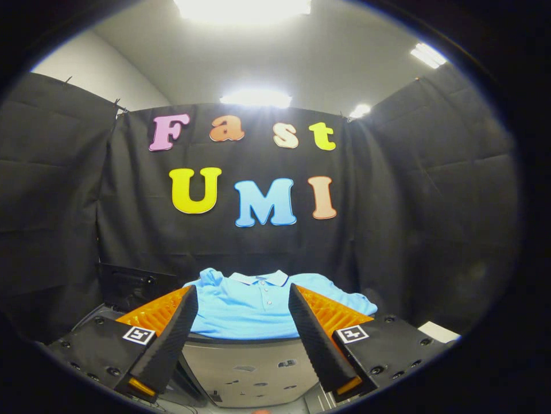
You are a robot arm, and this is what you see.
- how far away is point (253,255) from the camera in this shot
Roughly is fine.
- roughly 1048mm
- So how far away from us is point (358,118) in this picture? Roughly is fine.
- roughly 1084mm
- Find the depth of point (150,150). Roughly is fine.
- roughly 1005mm
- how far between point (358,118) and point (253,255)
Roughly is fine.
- roughly 1250mm
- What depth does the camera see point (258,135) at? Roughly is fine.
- roughly 1162mm
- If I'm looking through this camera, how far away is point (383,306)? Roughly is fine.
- roughly 715mm
